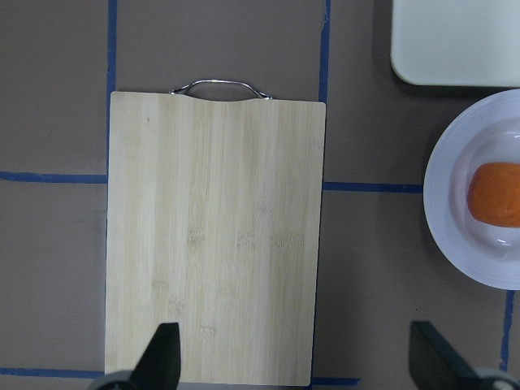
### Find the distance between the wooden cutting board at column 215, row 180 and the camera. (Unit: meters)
0.430 m

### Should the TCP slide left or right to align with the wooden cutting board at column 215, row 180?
left

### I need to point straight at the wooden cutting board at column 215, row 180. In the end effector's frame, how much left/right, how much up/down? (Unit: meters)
left by 0.068 m / up by 0.045 m

